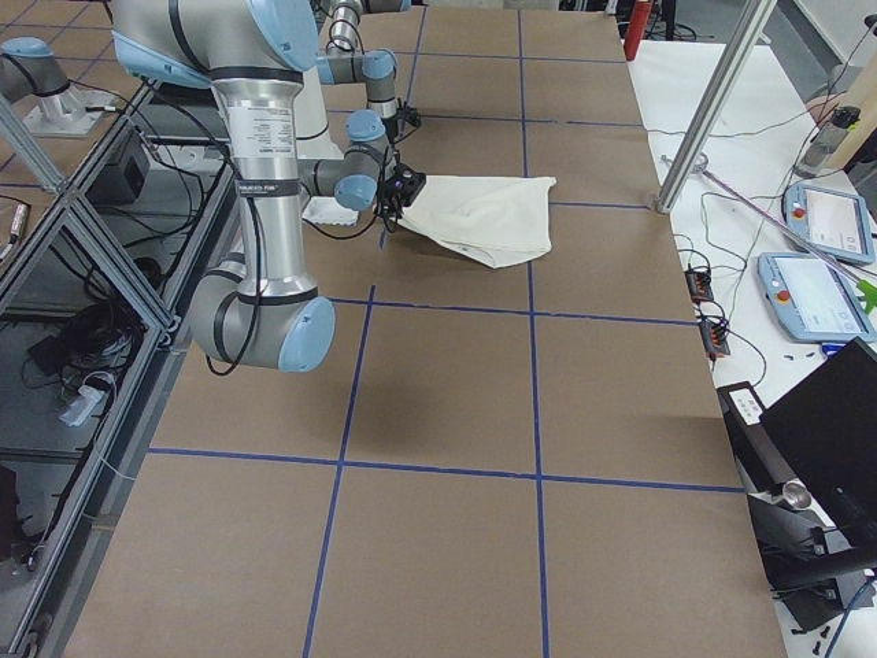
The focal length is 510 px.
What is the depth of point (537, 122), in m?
1.695
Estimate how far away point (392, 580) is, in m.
0.899
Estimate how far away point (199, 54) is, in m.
0.637
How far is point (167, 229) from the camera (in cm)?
241.3
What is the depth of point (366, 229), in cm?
140.0
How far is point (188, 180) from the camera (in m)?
2.611
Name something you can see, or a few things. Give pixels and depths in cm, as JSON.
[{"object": "aluminium frame post", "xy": [751, 25], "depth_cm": 102.4}, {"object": "red fire extinguisher", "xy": [633, 40], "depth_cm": 206.6}]
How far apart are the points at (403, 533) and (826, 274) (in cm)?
133.6
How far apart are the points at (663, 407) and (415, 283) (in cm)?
64.6
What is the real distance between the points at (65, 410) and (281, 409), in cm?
127.7
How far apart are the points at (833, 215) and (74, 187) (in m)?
2.346
